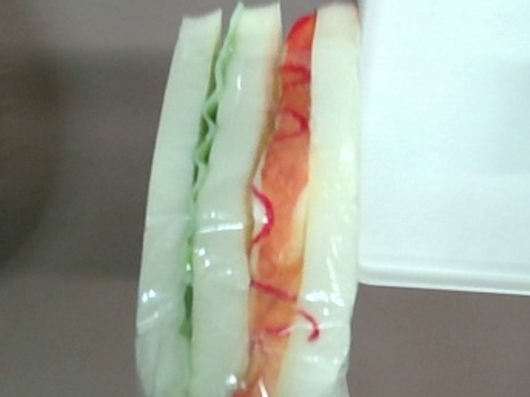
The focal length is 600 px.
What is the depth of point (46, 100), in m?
0.382
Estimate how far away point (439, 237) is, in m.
0.423
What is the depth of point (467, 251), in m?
0.427
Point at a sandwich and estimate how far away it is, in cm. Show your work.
Pixel: (248, 260)
Edge pixels: (143, 251), (355, 259)
Span in pixels = √((355 - 143)² + (259 - 251)²) = 212 px
True span ≈ 4.6 cm
Distance from the camera = focal length · true span / span in pixels = 600 · 4.6 / 212 = 13.0 cm
